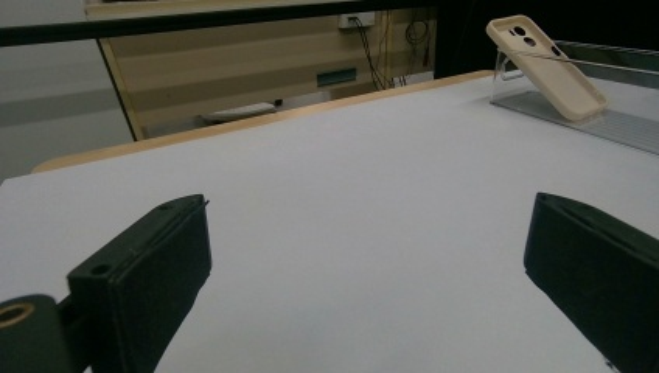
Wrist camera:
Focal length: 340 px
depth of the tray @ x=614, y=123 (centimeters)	38.3
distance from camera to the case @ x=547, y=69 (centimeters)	42.0
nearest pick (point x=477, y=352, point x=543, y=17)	point x=477, y=352
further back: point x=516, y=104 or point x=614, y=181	point x=516, y=104
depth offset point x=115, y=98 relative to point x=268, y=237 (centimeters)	97.1
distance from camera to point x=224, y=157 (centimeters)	36.0
